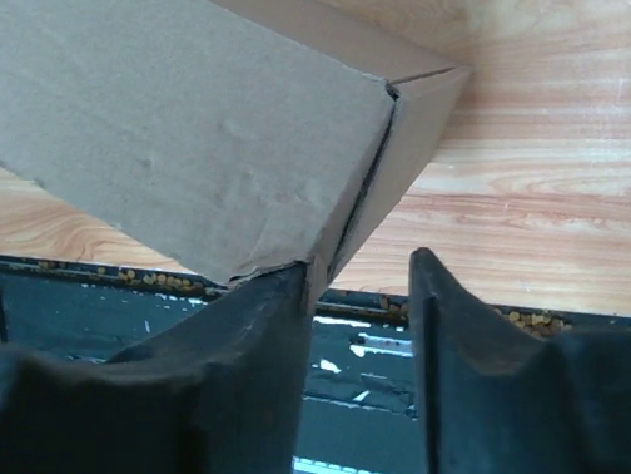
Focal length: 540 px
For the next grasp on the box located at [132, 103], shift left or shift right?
left
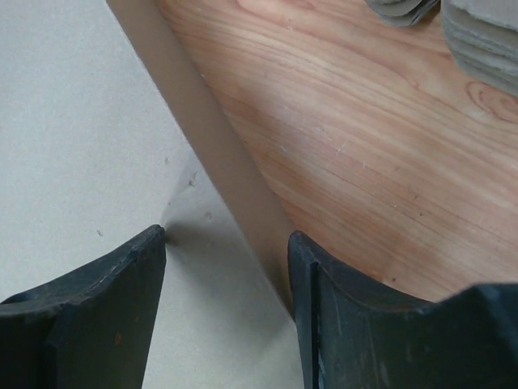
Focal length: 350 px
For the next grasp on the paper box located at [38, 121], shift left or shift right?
left
